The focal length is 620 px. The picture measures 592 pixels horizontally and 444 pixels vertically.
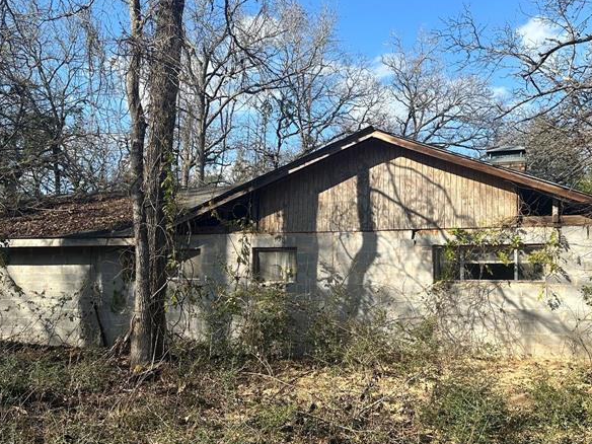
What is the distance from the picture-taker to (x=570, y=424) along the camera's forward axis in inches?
281

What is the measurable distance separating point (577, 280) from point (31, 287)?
11751mm

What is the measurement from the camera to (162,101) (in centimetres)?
1017

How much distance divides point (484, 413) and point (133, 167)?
6.68 m

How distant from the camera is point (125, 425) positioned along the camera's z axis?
691 centimetres

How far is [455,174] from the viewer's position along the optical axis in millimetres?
12333

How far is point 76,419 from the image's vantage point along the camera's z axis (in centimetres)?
702

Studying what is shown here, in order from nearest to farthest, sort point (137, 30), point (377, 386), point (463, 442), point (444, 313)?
point (463, 442) < point (377, 386) < point (137, 30) < point (444, 313)

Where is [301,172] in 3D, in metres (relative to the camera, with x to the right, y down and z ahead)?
(0.10, -1.04, 13.33)

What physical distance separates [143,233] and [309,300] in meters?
4.05

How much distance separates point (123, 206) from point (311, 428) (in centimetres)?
1065

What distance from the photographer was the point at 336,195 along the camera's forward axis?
13123 millimetres

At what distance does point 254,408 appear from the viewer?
7.47 m

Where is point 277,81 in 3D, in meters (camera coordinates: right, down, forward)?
(-0.31, -2.19, 9.80)

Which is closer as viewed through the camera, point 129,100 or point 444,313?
point 129,100

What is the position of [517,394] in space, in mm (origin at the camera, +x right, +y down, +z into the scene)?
(3191, 2506, 9080)

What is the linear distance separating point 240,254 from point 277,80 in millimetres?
4718

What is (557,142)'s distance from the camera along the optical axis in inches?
313

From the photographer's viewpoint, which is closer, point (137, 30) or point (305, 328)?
point (137, 30)

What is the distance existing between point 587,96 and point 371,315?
645 centimetres

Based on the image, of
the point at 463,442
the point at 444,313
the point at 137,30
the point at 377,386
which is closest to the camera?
the point at 463,442

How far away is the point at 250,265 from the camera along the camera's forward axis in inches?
524

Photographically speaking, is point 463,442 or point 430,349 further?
point 430,349
